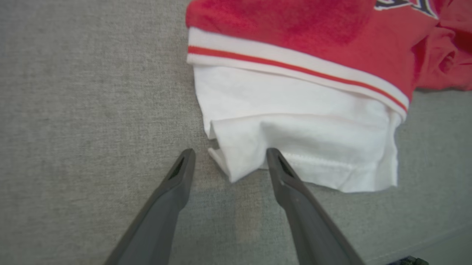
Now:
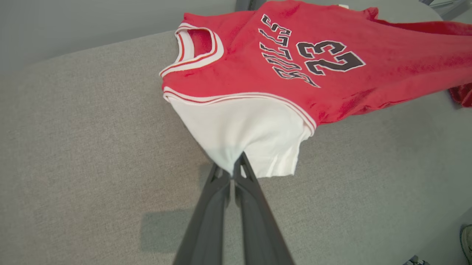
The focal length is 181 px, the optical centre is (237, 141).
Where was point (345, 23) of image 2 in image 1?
out of view
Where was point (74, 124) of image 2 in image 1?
out of view
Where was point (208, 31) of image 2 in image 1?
out of view
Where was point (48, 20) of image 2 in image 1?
out of view
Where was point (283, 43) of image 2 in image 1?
out of view
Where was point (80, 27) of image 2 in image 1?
out of view
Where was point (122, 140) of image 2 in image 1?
out of view
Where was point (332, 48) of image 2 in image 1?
out of view
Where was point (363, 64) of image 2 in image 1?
out of view
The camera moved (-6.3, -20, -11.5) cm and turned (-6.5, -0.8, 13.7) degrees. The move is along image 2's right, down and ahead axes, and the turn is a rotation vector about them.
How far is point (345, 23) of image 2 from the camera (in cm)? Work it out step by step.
Same point in image 1: out of view, so can't triangulate
Depth ≈ 32.2 cm
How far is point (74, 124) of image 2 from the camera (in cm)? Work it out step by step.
Same point in image 1: out of view, so can't triangulate
Depth ≈ 23.2 cm
